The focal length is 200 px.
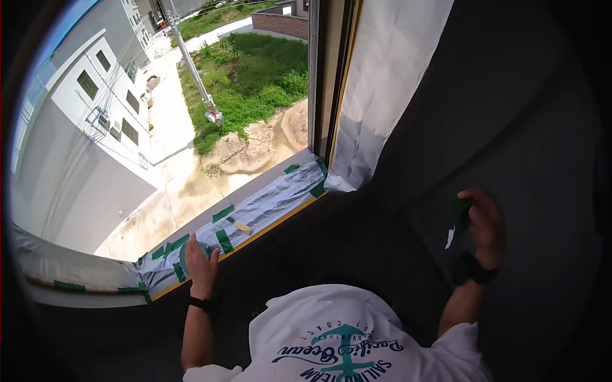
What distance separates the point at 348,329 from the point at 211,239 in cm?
54.9

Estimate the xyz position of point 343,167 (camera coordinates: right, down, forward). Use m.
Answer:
(0.100, -0.067, 0.586)

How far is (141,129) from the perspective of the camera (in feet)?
25.456

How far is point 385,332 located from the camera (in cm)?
27.2

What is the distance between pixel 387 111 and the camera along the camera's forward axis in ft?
0.883

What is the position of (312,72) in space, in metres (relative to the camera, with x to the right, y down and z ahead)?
(0.005, -0.297, 0.433)

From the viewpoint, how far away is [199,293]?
0.379 metres

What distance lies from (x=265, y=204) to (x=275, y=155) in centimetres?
739.9

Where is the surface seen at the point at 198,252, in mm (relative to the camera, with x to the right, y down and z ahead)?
(-289, 162, 433)

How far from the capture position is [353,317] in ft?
1.012

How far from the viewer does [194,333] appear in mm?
297

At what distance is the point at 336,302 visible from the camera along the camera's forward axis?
366 millimetres

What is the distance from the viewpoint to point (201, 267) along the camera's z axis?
412 millimetres

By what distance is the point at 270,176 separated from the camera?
0.755 m
